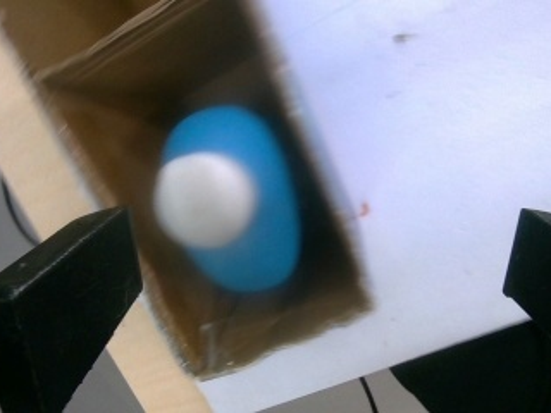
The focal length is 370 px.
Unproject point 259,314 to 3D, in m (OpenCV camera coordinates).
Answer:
(-0.009, 0.058, 0.201)

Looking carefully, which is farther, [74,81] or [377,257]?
[377,257]

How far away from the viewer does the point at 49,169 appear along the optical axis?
0.352 metres

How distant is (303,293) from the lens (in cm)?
19.7

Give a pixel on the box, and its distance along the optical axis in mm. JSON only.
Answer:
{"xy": [212, 336], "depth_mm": 192}

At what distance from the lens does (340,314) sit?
16.5 cm

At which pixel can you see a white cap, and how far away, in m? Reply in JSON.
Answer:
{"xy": [204, 200], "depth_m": 0.122}

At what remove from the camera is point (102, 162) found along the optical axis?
175 millimetres

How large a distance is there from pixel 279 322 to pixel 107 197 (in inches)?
4.02

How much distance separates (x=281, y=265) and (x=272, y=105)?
0.573 feet

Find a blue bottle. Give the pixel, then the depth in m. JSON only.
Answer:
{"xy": [255, 224], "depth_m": 0.136}

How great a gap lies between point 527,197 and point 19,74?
0.448 m

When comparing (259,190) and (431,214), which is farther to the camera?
(431,214)

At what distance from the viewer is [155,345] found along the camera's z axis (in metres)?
0.380

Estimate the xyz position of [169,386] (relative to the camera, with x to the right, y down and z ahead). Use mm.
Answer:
(-110, 188, 389)

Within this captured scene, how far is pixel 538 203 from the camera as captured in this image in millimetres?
292

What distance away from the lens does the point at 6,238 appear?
999 mm

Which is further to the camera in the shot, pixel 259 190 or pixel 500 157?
pixel 500 157

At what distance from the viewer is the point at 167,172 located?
119mm

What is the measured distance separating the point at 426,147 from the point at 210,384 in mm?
299
